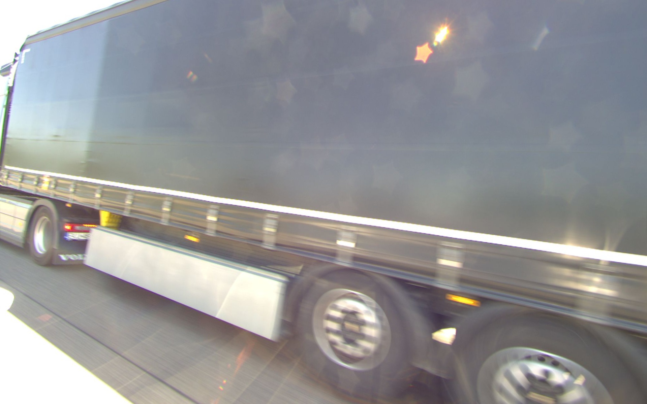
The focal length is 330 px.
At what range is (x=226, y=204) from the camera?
11.0 ft

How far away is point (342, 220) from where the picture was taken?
2619 mm

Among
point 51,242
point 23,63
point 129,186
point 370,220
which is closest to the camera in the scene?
point 370,220

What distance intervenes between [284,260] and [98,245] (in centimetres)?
302

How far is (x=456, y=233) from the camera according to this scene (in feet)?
7.06

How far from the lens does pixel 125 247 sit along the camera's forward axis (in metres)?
4.98

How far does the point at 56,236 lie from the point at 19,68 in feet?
13.5

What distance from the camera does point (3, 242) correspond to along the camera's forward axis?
23.1 feet

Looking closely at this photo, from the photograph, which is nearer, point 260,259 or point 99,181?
point 260,259

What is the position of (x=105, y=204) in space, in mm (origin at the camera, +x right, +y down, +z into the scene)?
(-2963, -81, 4490)

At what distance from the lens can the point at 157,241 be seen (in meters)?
4.49

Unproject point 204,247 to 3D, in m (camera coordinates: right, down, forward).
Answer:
(-1.55, 0.45, 4.29)

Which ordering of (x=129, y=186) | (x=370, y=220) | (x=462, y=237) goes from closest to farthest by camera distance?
(x=462, y=237) → (x=370, y=220) → (x=129, y=186)

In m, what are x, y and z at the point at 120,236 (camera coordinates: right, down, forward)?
(-3.01, 0.36, 4.90)

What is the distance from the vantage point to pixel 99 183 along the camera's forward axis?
15.5 feet

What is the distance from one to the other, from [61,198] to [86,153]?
33.6 inches

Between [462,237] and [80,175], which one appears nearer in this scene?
[462,237]

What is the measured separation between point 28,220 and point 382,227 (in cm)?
645

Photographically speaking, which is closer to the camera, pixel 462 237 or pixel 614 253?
pixel 614 253

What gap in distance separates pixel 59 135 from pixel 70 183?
112 cm

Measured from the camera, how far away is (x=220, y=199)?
11.1 ft

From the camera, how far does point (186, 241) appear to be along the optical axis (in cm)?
450

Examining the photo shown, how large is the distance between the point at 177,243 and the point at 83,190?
170 centimetres
